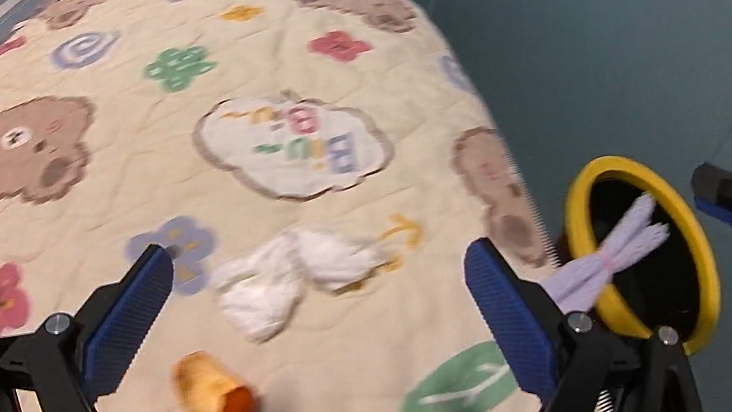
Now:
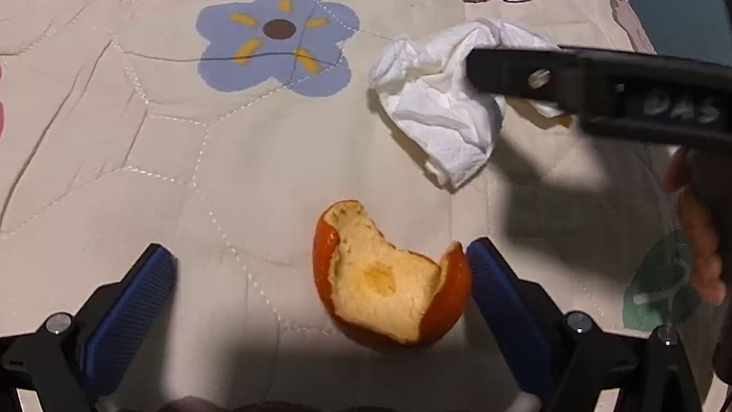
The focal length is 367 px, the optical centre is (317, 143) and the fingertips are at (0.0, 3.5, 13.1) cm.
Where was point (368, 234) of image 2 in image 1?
[212, 367]
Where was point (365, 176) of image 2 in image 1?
[211, 338]
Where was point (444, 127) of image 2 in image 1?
[250, 311]
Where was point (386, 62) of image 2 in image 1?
[219, 277]
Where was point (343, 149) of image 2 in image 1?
[200, 324]
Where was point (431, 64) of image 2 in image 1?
[247, 272]
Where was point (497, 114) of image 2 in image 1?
[292, 295]
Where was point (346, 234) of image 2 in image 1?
[196, 369]
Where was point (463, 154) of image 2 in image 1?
[260, 325]
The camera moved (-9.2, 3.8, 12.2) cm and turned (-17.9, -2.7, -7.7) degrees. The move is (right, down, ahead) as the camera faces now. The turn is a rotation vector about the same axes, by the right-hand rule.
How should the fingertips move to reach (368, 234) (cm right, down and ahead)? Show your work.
Match in image 1: (212, 367)
Lens distortion: too large to triangulate
Depth ~ 11.1 cm
Right of the camera = (x - centre x) * depth / focal length = (368 - 317) * 11.1 / 367 = 1.5 cm
Down from the camera = (y - centre y) * depth / focal length = (234 - 143) * 11.1 / 367 = 2.8 cm
Offset = (right, down, depth) - fingertips = (1.5, 2.8, 11.1) - (0.0, 3.5, 13.1) = (1.5, -0.7, -2.0) cm
Between the fingers? maybe
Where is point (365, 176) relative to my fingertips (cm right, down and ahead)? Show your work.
Match in image 1: (211, 338)
Lens distortion: too large to triangulate
Depth ~ 13.2 cm
Right of the camera = (x - centre x) * depth / focal length = (365 - 317) * 13.2 / 367 = 1.7 cm
Down from the camera = (y - centre y) * depth / focal length = (176 - 143) * 13.2 / 367 = 1.2 cm
Offset = (right, down, depth) - fingertips = (1.7, 1.2, 13.2) - (0.0, 3.5, 13.1) = (1.7, -2.3, 0.1) cm
Between the fingers? no
